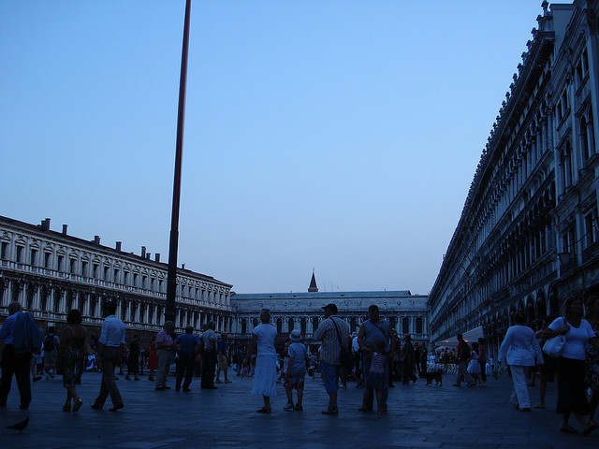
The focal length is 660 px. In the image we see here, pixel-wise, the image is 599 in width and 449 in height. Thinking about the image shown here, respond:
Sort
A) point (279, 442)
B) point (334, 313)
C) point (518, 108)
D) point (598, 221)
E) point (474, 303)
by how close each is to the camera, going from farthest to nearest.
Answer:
1. point (474, 303)
2. point (518, 108)
3. point (598, 221)
4. point (334, 313)
5. point (279, 442)

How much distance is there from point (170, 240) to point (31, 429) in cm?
855

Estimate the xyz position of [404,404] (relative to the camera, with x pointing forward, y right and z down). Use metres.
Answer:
(12.67, 2.01, 3.43)

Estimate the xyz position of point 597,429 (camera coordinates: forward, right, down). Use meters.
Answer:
(8.30, 3.72, 2.56)

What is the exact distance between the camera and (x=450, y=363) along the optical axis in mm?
42406

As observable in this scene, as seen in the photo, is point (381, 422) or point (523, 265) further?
point (523, 265)

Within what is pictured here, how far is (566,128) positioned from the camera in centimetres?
2473

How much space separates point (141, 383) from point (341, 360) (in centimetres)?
1114

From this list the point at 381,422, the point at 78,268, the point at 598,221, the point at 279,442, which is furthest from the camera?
the point at 78,268

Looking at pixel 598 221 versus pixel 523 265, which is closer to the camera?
pixel 598 221

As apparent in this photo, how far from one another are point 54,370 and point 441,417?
19.1 metres

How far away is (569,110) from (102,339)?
2000 centimetres

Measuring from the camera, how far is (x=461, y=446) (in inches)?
260

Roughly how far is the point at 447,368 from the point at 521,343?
3517 centimetres

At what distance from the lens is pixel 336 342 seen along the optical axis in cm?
1059

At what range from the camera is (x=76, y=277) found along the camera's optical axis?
66.4 m

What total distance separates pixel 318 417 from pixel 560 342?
144 inches

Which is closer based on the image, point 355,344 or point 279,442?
point 279,442

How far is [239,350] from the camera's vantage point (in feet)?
124

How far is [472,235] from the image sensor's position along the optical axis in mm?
55656

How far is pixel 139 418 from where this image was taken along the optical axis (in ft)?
29.0

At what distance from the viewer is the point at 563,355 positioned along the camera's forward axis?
7.83 metres

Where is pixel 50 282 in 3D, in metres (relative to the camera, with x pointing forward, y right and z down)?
(61.91, -23.22, 5.36)
